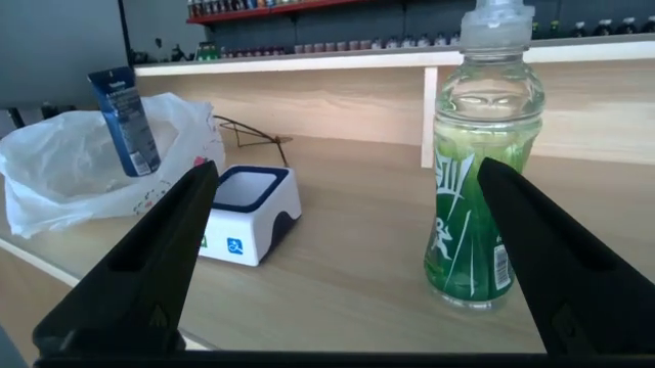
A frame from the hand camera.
Figure out the depth difference between pixel column 113, row 156 and the closer pixel column 479, row 16
About 384 mm.

Which is farther out, pixel column 408, row 290 or pixel column 135, row 203?
Pixel column 135, row 203.

Which has the larger depth value, pixel column 161, row 140 or pixel column 20, row 33?
Pixel column 20, row 33.

Can you estimate how far pixel column 297, row 36 is from pixel column 135, row 203?
About 2021 mm.

